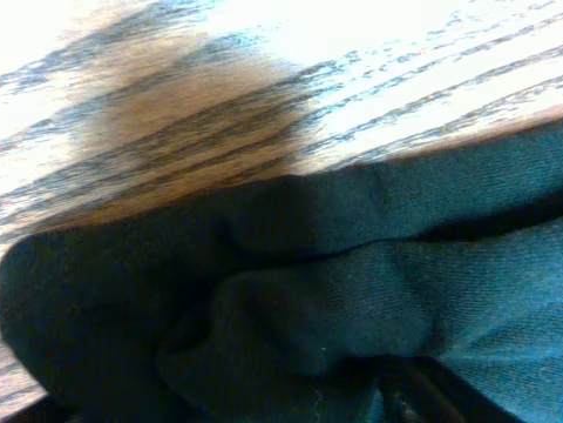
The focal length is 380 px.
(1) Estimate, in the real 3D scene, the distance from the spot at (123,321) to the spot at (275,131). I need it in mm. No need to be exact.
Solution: 53 mm.
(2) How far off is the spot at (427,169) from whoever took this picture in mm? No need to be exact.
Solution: 88 mm.
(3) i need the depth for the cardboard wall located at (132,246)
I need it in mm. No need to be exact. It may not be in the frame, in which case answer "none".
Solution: none
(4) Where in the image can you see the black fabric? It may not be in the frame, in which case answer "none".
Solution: (283,282)
